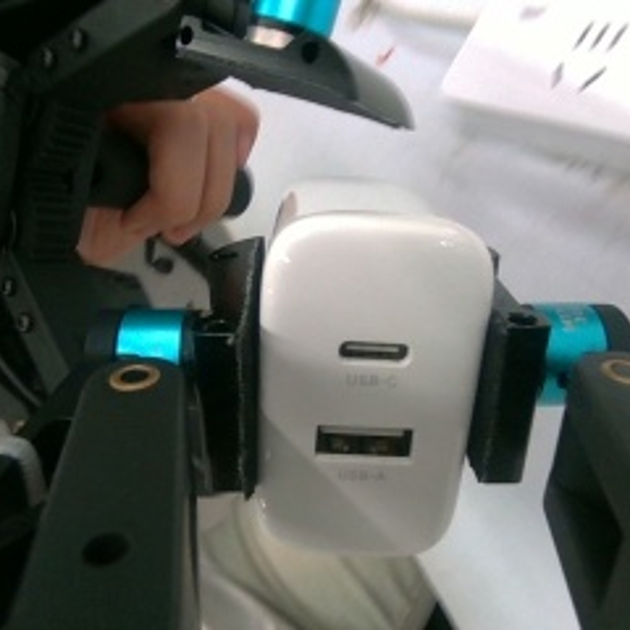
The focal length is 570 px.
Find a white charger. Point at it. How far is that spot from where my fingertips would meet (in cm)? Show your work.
Where the fingertips would meet: at (346, 347), depth ≈ 11.2 cm
White charger: at (376, 269), depth ≈ 8.4 cm
Ahead = object depth − fingertip depth = 8.4 − 11.2 = -2.8 cm
Right of the fingertips ≈ 0.2 cm
Down from the fingertips ≈ -1.3 cm
Distance = √(ahead² + right² + down²) = √((-2.8)² + 0.2² + (-1.3)²) = 3.1 cm
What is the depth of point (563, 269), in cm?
19.9
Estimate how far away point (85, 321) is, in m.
0.145
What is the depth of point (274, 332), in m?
0.087
